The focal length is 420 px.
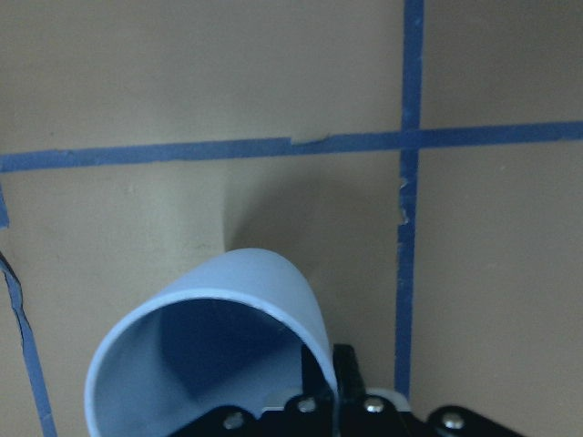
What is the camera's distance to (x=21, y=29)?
222 mm

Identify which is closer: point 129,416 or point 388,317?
point 129,416

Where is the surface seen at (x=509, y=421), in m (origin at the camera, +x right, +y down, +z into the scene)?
(0.144, 0.137, 0.282)

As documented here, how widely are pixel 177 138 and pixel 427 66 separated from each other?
0.473ft

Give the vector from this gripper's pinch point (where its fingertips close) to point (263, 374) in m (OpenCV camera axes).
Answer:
(-0.028, 0.020, 0.050)

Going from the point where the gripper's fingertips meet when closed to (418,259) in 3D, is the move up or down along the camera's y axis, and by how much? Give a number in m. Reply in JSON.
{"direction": "up", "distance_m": 0.034}

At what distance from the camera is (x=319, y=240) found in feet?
0.825

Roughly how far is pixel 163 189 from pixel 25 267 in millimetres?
96

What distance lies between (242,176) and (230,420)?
0.158 m

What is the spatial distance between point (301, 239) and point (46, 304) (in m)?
0.161

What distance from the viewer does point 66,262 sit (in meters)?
0.251

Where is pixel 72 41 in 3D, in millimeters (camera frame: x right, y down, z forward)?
(-119, -95, 225)

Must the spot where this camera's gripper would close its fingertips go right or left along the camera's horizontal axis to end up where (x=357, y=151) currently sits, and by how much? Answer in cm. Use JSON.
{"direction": "right", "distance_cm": 2.4}

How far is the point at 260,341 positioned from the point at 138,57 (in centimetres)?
16.8

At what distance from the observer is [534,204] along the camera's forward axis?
0.244m

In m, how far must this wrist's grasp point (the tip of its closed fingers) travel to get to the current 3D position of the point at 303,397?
0.046

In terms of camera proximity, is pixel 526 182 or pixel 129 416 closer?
pixel 129 416

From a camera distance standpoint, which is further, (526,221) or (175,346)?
(526,221)

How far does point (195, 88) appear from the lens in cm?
23.2

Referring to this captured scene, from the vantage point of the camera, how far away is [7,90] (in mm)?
228

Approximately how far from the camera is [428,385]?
27.5cm

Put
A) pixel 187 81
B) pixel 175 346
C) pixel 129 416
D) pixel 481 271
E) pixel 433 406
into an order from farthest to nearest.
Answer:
pixel 433 406 > pixel 481 271 > pixel 187 81 > pixel 175 346 > pixel 129 416

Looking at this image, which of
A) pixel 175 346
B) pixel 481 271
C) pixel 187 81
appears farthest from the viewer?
pixel 481 271

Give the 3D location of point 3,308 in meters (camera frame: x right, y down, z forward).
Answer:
(-0.178, 0.055, 0.255)

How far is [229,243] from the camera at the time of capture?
0.828 ft

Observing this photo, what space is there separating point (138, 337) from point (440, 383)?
7.84 inches

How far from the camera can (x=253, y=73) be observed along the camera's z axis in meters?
0.232
